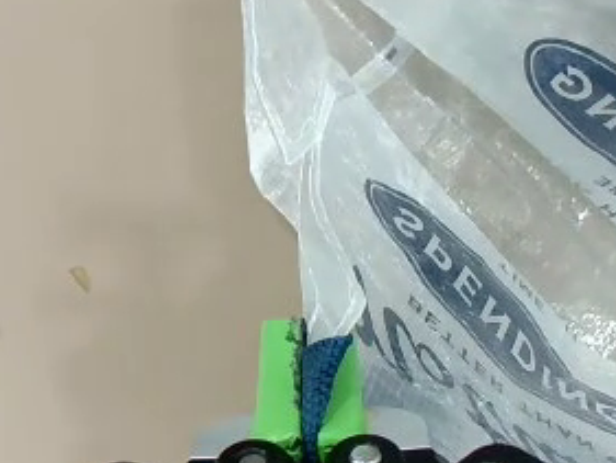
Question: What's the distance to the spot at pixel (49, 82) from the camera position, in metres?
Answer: 0.37 metres

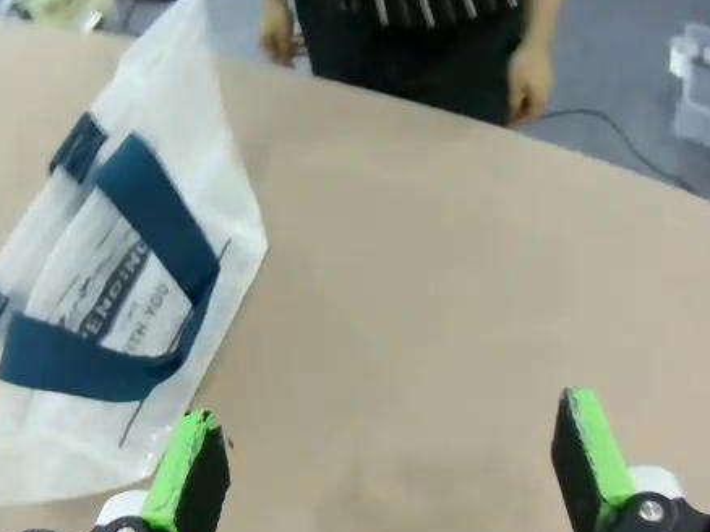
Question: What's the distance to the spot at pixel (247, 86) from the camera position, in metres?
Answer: 0.66 metres

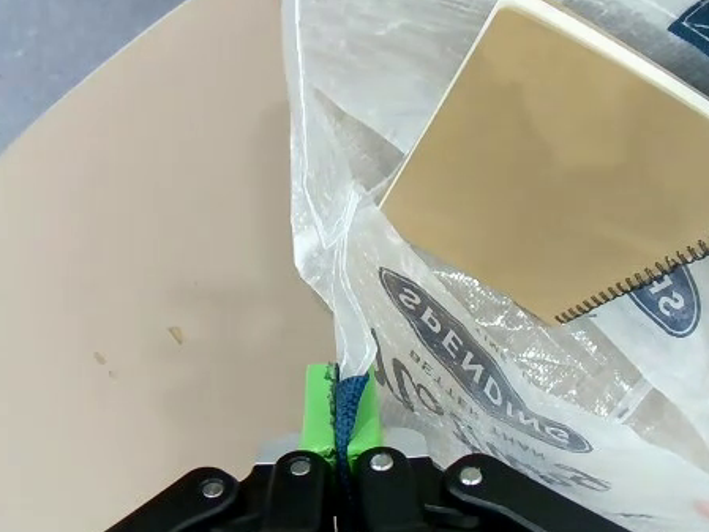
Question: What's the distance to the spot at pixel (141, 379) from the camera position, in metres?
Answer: 0.36 metres

